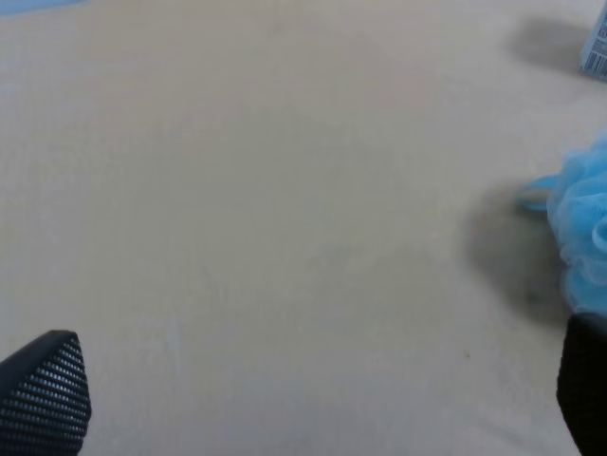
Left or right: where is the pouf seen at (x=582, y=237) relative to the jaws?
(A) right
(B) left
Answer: (A) right
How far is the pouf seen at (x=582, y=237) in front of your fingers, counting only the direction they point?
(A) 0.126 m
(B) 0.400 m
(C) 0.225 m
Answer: (C) 0.225 m
